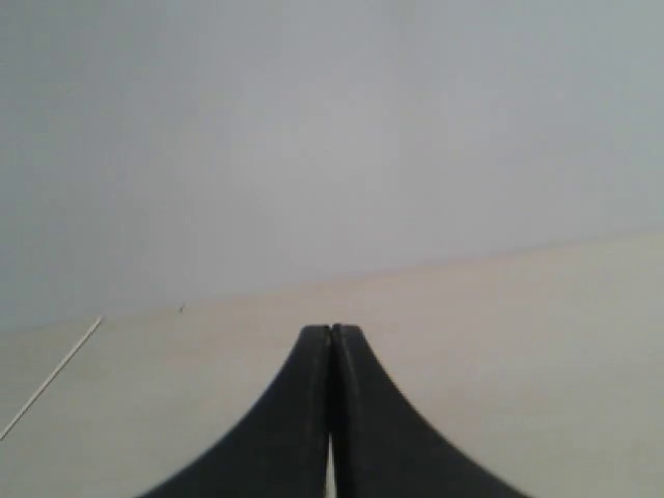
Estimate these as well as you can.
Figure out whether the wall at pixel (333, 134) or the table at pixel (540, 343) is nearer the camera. The closer one is the table.
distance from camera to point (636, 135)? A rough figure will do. 0.64 m or so.
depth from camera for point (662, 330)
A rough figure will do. I'd say 0.48 m.
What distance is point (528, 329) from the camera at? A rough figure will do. Maybe 0.51 m.
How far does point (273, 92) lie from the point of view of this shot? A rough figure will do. Depth: 0.61 m.
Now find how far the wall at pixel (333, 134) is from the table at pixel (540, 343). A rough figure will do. Just about 0.33 m.
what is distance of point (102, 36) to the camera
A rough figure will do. Somewhere near 0.58 m.
